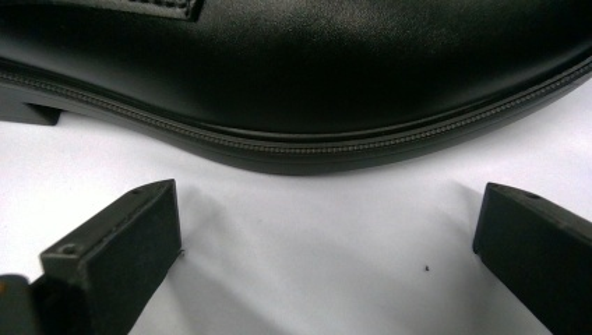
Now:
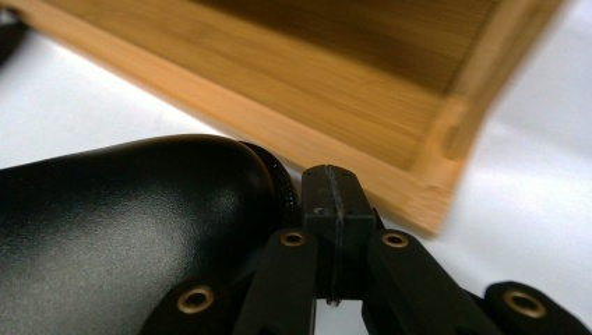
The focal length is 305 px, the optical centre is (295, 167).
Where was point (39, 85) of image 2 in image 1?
out of view
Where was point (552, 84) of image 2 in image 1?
out of view
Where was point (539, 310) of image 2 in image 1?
on the gripper
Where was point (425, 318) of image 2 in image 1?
on the gripper
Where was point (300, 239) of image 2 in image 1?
on the gripper
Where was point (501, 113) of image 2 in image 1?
out of view
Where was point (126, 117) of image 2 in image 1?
out of view
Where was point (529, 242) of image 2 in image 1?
out of view
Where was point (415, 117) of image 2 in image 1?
out of view
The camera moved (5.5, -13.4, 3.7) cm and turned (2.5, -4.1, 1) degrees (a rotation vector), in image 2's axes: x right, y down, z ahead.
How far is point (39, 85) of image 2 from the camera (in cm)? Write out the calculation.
Match in image 1: out of view, so can't triangulate
Depth ≈ 18.9 cm
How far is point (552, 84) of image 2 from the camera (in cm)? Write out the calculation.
Match in image 1: out of view, so can't triangulate
Depth ≈ 15.0 cm
